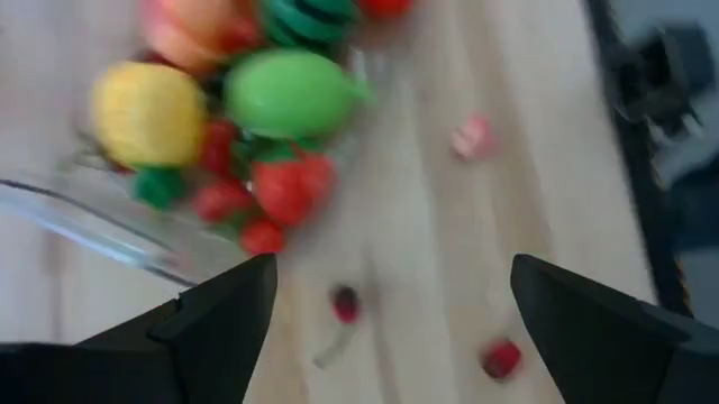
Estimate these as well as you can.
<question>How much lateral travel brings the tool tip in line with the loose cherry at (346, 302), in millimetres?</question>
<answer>left by 20 mm</answer>
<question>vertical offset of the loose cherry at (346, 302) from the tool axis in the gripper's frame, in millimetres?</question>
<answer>down by 70 mm</answer>
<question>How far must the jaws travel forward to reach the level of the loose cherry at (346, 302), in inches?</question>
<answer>3.3 in</answer>
